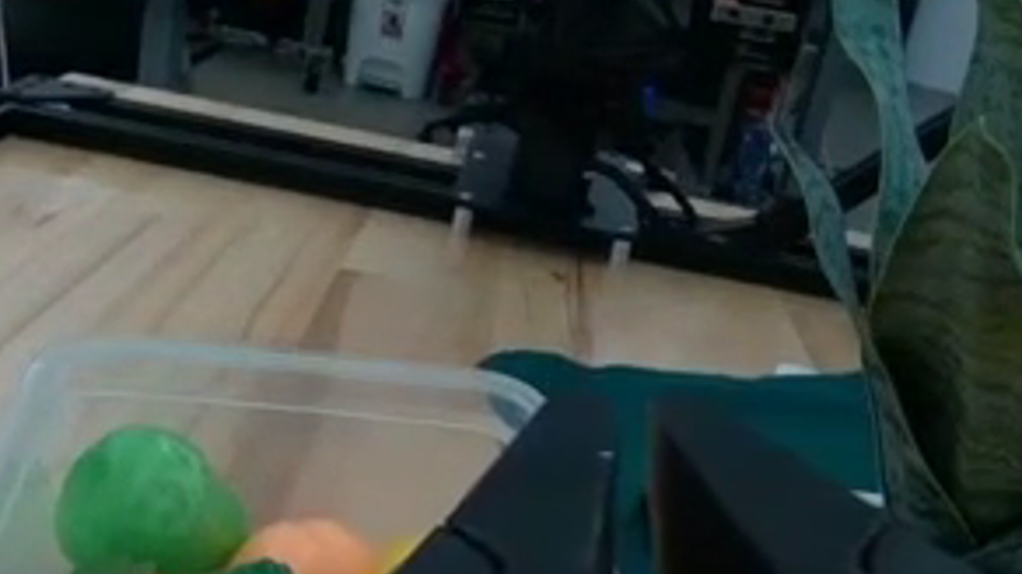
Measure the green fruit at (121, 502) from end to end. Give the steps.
Actual span ≈ 5.5 cm
Opposite edges: (57, 502), (239, 502)
Span in the image = 239 - 57 = 182 px
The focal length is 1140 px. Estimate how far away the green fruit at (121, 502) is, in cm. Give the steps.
Depth = focal length × actual span / span in the image = 1140 × 5.5 / 182 = 34.5 cm
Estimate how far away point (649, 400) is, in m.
0.56
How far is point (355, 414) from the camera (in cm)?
39.3
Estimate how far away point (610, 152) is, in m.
0.78
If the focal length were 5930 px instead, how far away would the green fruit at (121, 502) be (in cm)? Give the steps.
Depth = focal length × actual span / span in the image = 5930 × 5.5 / 182 = 179.2 cm
